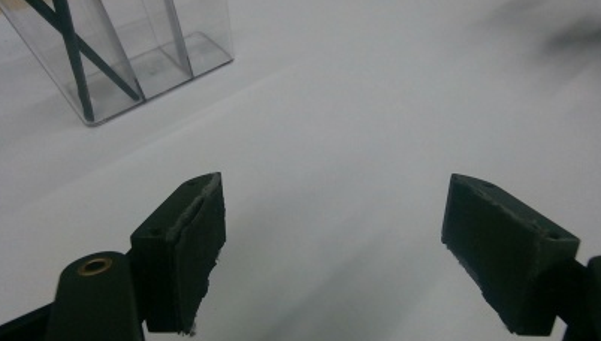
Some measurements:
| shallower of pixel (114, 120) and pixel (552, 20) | Pixel (114, 120) |
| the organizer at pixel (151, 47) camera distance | 222mm |
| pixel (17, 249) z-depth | 180mm |
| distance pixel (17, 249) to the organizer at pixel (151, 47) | 145mm |
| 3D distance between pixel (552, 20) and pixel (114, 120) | 447mm |
